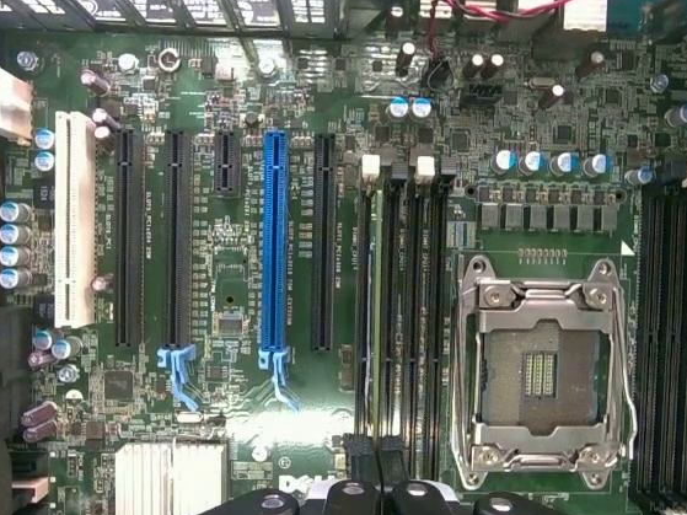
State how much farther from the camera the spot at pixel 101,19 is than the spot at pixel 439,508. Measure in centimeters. approximately 10.7 cm
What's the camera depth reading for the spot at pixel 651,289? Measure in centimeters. approximately 21.1 cm
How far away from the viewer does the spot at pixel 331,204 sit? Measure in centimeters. approximately 20.7 cm
